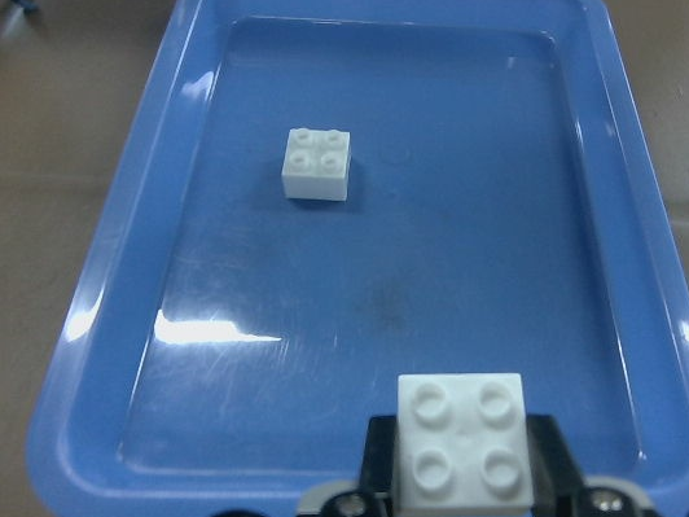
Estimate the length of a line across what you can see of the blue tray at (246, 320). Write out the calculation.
Real size ≈ 26.2 cm
Edge pixels: (90, 249), (669, 234)
Apparent size = √((669 - 90)² + (249 - 234)²) = 579 px
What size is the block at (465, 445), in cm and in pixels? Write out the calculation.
Real size ≈ 3.2 cm
Edge pixels: (464, 375), (466, 515)
Apparent size = √((466 - 464)² + (515 - 375)²) = 140 px
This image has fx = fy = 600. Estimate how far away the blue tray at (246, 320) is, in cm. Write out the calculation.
Depth = focal length · real size / apparent size = 600 · 26.2 / 579 = 27.2 cm
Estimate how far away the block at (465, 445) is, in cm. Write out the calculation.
Depth = focal length · real size / apparent size = 600 · 3.2 / 140 = 13.7 cm
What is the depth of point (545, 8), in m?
0.400
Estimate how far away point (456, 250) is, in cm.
30.7
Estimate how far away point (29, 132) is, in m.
0.334
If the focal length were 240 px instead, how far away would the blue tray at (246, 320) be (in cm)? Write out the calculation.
Depth = focal length · real size / apparent size = 240 · 26.2 / 579 = 10.9 cm
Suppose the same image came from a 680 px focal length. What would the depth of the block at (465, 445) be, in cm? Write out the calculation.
Depth = focal length · real size / apparent size = 680 · 3.2 / 140 = 15.5 cm
